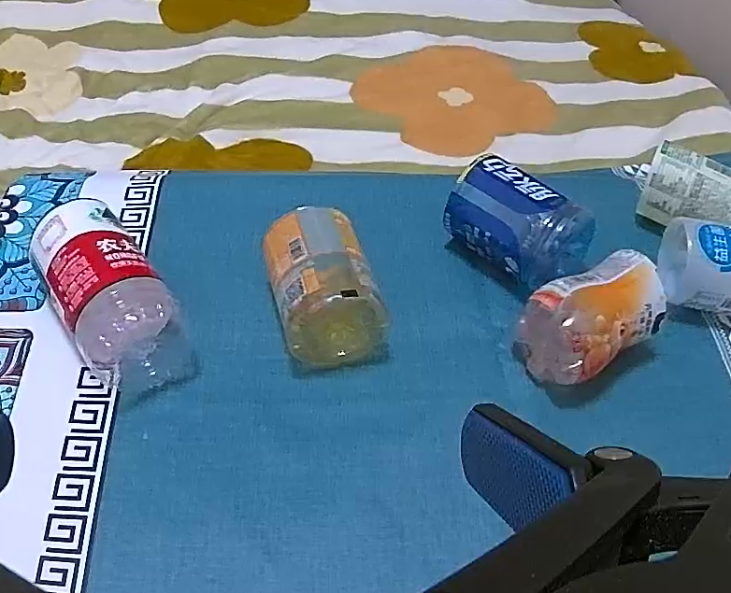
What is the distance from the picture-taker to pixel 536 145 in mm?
900

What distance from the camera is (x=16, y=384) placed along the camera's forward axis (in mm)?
386

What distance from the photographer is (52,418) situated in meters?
0.373

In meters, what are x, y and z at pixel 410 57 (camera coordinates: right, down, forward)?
(0.078, -0.364, 1.031)

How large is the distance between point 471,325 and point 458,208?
0.078 meters

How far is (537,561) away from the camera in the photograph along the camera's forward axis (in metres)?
0.075

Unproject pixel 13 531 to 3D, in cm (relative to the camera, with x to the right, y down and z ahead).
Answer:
(-18.1, 12.9, 32.1)

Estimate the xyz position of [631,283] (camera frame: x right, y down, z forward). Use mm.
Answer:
(159, -6, 395)

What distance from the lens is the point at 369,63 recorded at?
3.331 ft

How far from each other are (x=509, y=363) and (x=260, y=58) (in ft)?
2.475

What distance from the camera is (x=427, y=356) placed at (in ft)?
1.398

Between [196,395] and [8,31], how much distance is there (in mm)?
1010

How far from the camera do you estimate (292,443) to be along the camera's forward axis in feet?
1.246

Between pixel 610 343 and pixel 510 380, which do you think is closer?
pixel 610 343

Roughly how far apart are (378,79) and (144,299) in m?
0.710

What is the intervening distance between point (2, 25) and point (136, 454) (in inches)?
41.68

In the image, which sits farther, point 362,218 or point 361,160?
point 361,160

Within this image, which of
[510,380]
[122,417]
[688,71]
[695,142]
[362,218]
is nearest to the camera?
[122,417]

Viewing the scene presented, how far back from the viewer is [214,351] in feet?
1.371

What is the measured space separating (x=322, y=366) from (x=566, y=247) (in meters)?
0.172

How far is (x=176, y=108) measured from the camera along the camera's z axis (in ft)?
3.075

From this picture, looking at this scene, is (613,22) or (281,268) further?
(613,22)

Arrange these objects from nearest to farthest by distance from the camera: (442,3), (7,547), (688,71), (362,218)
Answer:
(7,547) → (362,218) → (688,71) → (442,3)
